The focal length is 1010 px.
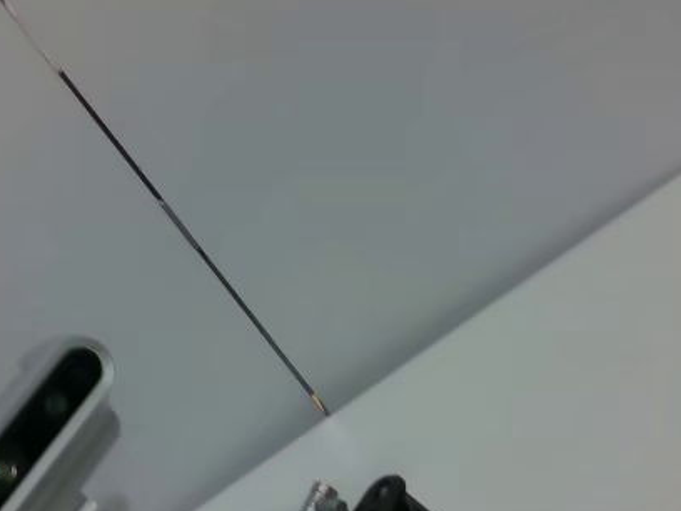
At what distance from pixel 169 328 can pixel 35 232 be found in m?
0.12

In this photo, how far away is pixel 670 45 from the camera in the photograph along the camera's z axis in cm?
76.3

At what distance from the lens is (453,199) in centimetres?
76.5

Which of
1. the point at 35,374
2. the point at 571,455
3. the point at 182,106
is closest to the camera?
the point at 35,374

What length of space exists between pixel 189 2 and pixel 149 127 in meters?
0.09

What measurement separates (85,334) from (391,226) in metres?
0.24

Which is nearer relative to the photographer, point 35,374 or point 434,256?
point 35,374

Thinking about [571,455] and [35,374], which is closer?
[35,374]

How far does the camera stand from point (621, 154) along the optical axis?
0.78m

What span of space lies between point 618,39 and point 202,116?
0.31 metres

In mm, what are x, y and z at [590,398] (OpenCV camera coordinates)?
(156, 90, 636)

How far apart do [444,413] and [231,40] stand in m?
0.30

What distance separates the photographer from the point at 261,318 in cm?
75.9

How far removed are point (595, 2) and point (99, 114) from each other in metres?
0.36

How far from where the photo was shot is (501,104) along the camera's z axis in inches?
29.49

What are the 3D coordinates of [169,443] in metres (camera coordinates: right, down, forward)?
(-0.132, 0.145, 0.772)

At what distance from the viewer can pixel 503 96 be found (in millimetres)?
747

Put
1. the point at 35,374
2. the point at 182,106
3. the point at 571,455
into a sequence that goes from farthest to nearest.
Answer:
the point at 182,106 → the point at 571,455 → the point at 35,374

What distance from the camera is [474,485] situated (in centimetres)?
63.1

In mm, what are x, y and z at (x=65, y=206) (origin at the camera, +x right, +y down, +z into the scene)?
(-190, -34, 698)

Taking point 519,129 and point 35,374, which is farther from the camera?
point 519,129

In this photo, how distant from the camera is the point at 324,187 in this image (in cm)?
73.8

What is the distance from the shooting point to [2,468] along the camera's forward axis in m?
0.31
